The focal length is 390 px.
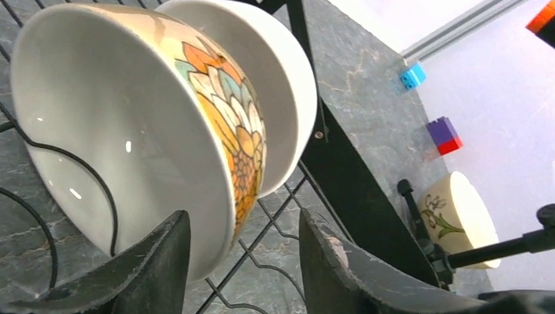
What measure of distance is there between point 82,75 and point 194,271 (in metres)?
0.092

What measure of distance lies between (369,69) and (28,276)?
54.2cm

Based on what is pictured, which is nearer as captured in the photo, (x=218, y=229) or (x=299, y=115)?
(x=218, y=229)

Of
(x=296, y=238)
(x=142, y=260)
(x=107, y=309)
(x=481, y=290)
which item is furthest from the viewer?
(x=481, y=290)

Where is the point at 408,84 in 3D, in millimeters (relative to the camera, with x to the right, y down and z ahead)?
(227, -127, 697)

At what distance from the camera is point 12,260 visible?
16.1cm

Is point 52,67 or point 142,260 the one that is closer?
point 142,260

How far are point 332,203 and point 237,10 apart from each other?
0.630ft

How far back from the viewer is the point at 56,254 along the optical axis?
175 millimetres

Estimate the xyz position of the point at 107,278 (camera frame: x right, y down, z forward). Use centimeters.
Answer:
(-3.7, 2.7, 8.0)

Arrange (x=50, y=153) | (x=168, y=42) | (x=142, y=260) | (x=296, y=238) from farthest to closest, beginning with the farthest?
(x=296, y=238) → (x=50, y=153) → (x=168, y=42) → (x=142, y=260)

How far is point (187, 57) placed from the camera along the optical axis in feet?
0.382

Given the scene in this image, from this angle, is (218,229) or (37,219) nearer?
(218,229)

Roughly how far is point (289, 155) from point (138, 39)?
9.6 centimetres

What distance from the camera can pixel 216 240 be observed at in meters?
0.136

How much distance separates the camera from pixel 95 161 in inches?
6.99

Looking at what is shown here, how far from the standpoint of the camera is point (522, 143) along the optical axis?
0.650 metres

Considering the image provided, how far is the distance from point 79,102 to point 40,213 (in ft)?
0.200

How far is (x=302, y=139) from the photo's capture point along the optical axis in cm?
18.5

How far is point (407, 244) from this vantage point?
30.6cm

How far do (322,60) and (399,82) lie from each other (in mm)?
251

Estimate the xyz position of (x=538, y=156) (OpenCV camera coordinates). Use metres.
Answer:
(0.406, 0.000, 0.631)

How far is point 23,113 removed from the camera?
16.0 cm
